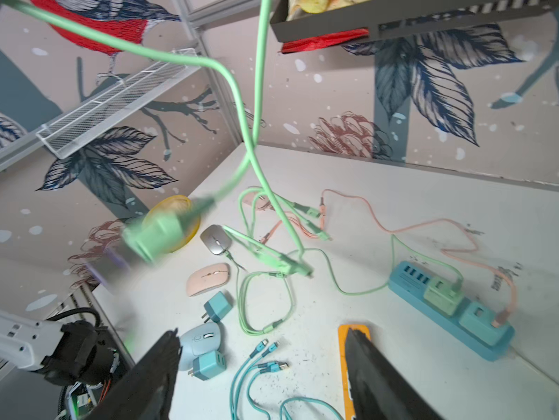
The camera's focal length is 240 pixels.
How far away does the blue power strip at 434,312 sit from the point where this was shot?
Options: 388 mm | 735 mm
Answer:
388 mm
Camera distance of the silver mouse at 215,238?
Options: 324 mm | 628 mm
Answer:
628 mm
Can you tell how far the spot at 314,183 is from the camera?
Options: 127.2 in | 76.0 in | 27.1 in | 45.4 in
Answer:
27.1 in
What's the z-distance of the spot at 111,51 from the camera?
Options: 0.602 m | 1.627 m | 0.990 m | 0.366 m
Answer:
0.602 m
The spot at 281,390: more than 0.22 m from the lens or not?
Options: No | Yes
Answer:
Yes
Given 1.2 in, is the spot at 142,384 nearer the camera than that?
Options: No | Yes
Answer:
No
